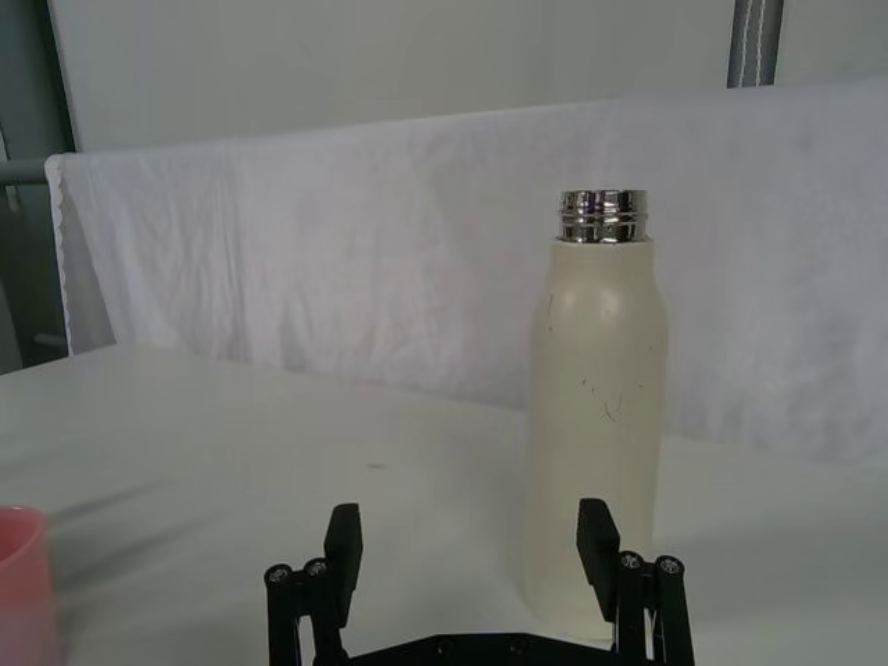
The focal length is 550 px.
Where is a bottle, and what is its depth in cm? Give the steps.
Pixel: (600, 319)
Endpoints: (529, 410), (662, 417)
Span in pixels = √((662 - 529)² + (417 - 410)²) = 133 px
True span ≈ 6.3 cm
Distance = focal length × true span / span in pixels = 550 × 6.3 / 133 = 26.1 cm
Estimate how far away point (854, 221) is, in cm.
47.2
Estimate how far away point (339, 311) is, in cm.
74.3
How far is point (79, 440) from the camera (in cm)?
55.1
